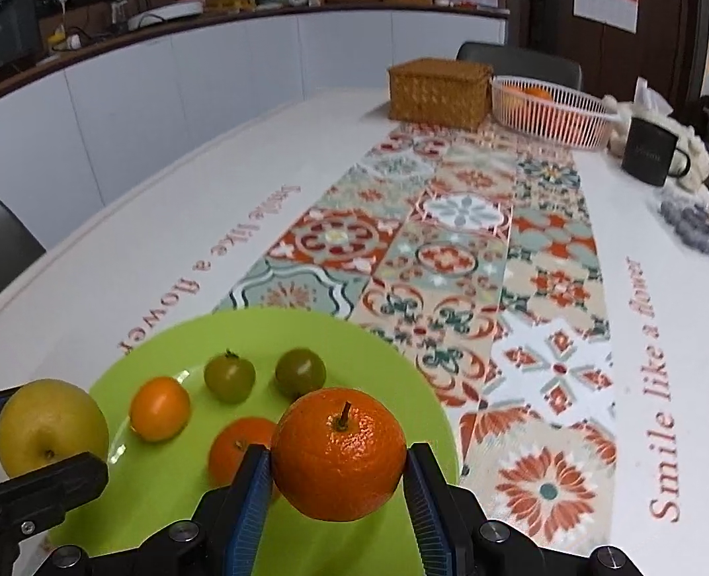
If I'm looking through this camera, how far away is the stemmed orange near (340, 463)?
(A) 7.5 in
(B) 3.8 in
B
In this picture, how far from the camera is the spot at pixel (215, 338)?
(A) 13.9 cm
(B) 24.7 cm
B
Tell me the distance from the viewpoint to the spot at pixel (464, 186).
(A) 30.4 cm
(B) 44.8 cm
B
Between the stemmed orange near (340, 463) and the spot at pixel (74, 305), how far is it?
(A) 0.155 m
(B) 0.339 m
B
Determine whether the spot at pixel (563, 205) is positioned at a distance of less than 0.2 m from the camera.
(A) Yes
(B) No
B
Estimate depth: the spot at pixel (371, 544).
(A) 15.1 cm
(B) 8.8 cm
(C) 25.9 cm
A
